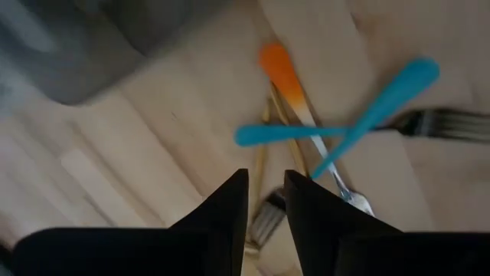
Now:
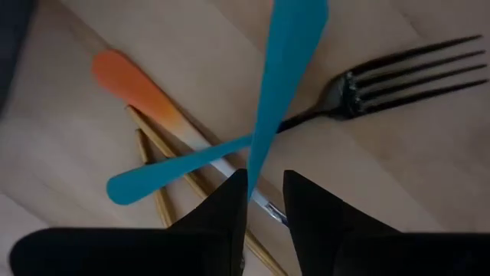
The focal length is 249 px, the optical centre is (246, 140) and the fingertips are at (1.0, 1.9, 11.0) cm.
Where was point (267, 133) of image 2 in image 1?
[360, 131]
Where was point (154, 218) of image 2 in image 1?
[249, 162]
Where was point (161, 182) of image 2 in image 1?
[272, 139]
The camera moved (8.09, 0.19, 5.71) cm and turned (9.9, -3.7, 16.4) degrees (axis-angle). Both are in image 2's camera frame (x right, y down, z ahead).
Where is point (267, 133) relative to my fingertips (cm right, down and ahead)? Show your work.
Same point in image 1: (360, 131)
Lens distortion: small
With the camera's turn undone = (360, 131) rotated by (-9.9, 3.7, -16.4) degrees = (378, 139)
Parallax in x = 378 - 267 = 111 px
Pixels from centre = 378 - 246 = 132 px
Depth = (focal length × move right - pixels from centre × move ahead) / parallax = (249 × 8.09 - 132 × 5.71) / 111 = (2014.41 - 753.72) / 111 = 1260.69 / 111 = 11.4 cm
Right of the camera = (x - centre x) × depth / focal length = (267 - 246) × 11.4 / 249 = 1.0 cm
Down from the camera = (y - centre y) × depth / focal length = (133 - 140) × 11.4 / 249 = -0.3 cm
Offset = (right, down, depth) - fingertips = (1.0, -0.3, 11.4) - (1.0, 1.9, 11.0) = (0.0, -2.2, 0.4) cm
Is that point where the fingertips would close? no
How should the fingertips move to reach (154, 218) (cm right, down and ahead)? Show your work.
Same point in image 1: (249, 162)
Lens distortion: small
With the camera's turn undone = (249, 162) rotated by (-9.9, 3.7, -16.4) degrees = (278, 202)
Parallax in x = 278 - 154 = 124 px
Pixels from centre = 278 - 246 = 32 px
Depth = (focal length × move right - pixels from centre × move ahead) / parallax = (249 × 8.09 - 32 × 5.71) / 124 = (2014.41 - 182.72) / 124 = 1831.69 / 124 = 14.8 cm
Right of the camera = (x - centre x) × depth / focal length = (154 - 246) × 14.8 / 249 = -5.5 cm
Down from the camera = (y - centre y) × depth / focal length = (218 - 140) × 14.8 / 249 = 4.6 cm
Offset = (right, down, depth) - fingertips = (-5.5, 4.6, 14.8) - (1.0, 1.9, 11.0) = (-6.5, 2.7, 3.8) cm
Is that point where the fingertips would close? no
